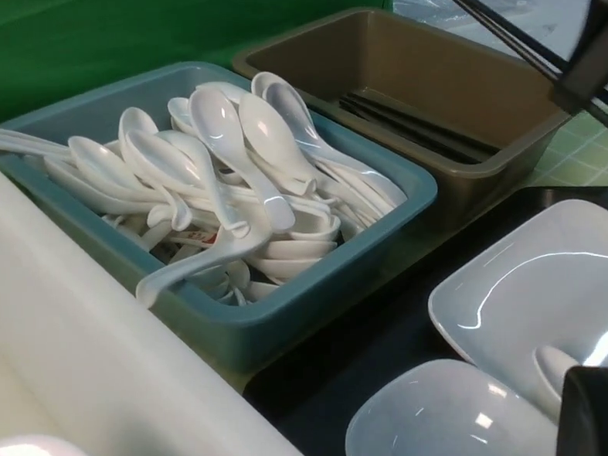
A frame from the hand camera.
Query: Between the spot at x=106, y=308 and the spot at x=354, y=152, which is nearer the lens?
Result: The spot at x=106, y=308.
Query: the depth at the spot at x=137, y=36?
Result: 26.6 inches.
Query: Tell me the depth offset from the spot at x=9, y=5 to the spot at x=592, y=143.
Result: 7.3 inches.
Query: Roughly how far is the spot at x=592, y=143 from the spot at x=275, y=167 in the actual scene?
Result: 16.5 inches.
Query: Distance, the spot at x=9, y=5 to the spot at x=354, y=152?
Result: 11.9 inches.
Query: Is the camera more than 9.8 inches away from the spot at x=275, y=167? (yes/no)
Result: Yes.
